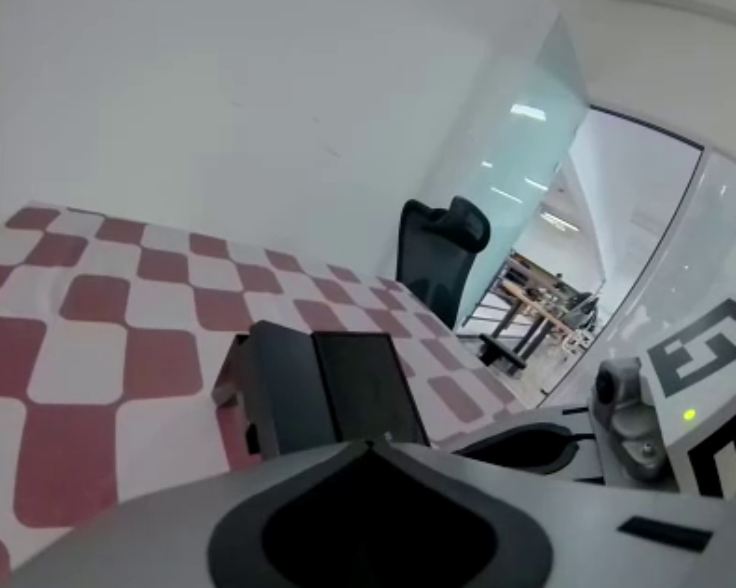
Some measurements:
Which has the lower depth value, the point at <550, 304> or the point at <388, 268>? Answer: The point at <388, 268> sits closer.
Which has the lower depth value, the point at <181, 479> or the point at <328, 90>? Answer: The point at <181, 479> sits closer.
Which has the lower depth value, the point at <563, 101> or the point at <571, 253>? Answer: The point at <563, 101> sits closer.
Find the distance between the point at <599, 187> and the camera. Give it in m. Answer: 2.34 metres.
